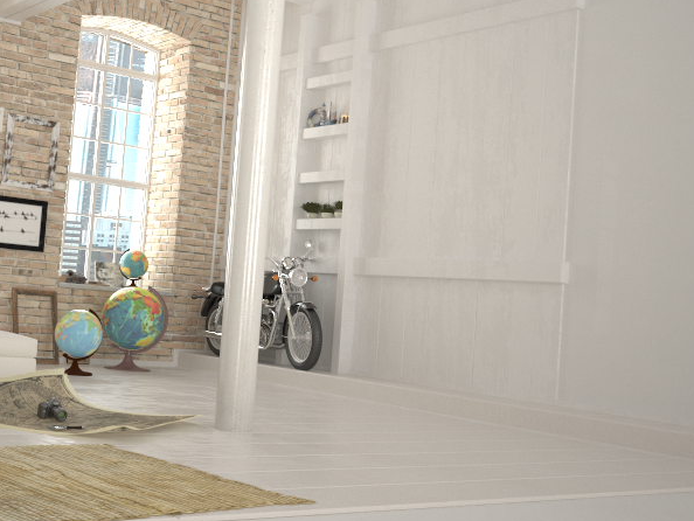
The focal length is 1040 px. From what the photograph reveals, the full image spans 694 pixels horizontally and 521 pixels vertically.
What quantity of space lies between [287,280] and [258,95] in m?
4.37

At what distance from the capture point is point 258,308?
6.46 meters

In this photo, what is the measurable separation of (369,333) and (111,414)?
4.08 metres

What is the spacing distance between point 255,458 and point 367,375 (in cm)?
490

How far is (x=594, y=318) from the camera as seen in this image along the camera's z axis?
28.1ft

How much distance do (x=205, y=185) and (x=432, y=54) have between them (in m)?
3.27

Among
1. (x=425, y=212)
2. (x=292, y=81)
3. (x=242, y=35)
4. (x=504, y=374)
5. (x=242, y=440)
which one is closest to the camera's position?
(x=242, y=440)

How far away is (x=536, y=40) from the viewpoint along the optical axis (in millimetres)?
9156

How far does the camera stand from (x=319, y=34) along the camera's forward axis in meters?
11.2

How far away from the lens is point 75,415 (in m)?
6.34

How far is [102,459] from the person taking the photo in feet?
15.7

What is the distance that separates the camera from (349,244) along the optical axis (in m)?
10.4

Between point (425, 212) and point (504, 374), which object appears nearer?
point (504, 374)

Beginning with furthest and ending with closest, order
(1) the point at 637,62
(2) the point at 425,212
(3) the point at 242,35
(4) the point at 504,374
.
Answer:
1. (3) the point at 242,35
2. (2) the point at 425,212
3. (4) the point at 504,374
4. (1) the point at 637,62

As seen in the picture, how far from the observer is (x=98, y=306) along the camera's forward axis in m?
11.0

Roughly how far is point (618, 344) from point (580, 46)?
7.97 feet

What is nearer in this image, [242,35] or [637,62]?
[637,62]

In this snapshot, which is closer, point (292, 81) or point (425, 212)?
point (425, 212)

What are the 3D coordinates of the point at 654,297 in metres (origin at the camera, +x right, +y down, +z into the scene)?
(2.24, 0.27, 8.21)

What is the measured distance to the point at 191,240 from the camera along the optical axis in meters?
11.8

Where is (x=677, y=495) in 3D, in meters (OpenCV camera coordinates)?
(1.67, 1.21, 5.78)

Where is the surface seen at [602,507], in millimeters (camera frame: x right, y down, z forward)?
(1163, 1145, 5142)

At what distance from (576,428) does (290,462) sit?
317cm
